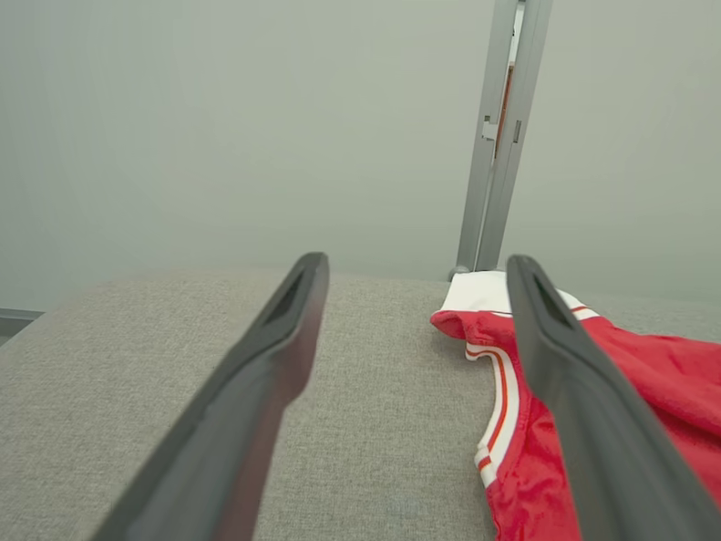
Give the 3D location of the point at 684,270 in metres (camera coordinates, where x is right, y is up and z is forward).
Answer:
(0.583, -0.001, 0.744)

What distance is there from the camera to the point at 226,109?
703 millimetres

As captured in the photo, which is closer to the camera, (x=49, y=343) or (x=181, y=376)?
(x=181, y=376)

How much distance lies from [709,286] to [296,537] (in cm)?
85.8

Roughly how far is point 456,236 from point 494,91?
9.68 inches

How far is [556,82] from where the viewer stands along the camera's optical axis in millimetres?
630

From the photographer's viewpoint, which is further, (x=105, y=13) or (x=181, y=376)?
(x=105, y=13)

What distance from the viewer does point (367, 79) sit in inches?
25.99

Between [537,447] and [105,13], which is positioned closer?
[537,447]

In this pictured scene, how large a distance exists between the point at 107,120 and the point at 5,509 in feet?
2.118

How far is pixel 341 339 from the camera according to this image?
367 millimetres

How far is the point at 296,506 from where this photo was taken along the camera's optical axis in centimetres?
24.4

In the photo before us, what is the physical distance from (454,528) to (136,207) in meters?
0.750

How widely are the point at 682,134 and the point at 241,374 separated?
81.0cm

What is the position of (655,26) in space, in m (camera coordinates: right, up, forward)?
(0.428, 0.355, 0.578)

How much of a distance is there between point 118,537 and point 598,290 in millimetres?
863

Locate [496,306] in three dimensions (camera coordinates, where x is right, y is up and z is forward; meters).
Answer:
(0.115, -0.030, 0.368)

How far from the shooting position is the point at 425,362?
0.343 metres

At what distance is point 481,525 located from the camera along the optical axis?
233 millimetres

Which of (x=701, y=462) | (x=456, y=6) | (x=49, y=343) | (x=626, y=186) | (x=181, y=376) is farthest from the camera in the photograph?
(x=626, y=186)

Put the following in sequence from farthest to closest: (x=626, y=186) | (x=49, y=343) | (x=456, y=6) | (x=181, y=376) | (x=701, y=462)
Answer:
(x=626, y=186) > (x=456, y=6) > (x=49, y=343) > (x=181, y=376) > (x=701, y=462)

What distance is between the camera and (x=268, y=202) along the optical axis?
766mm

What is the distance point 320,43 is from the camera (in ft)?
2.115
